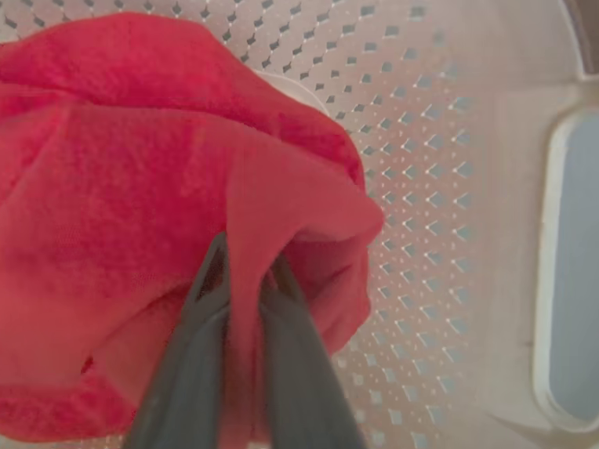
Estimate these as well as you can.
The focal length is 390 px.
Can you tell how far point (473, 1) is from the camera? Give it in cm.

13.8 cm

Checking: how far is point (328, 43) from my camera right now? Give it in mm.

189 mm

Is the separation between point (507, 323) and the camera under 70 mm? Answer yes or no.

no

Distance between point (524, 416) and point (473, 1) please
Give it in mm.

148 mm

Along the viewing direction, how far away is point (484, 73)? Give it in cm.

15.2 cm

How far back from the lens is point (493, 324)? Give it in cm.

16.4 cm

